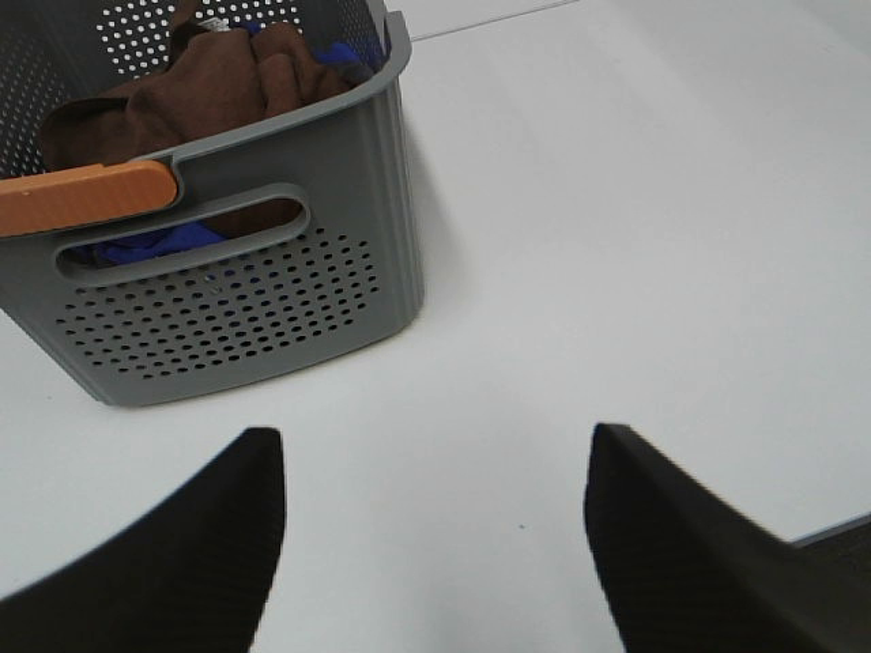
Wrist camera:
Projected onto the approach axis, the distance from the fingertips to the towel at 206,82 comes to thirteen inches.
Only counting the approach direction, the basket at 274,286 is forward of the fingertip plane by ten inches.
To bring the tool in line with the basket at 274,286, nudge it left.
The up/down offset of the towel at 206,82 from the tool axis, in the gripper frame, is two inches up.
The sideways correction needed to align the end effector with the towel at 206,82 is five inches to the left.
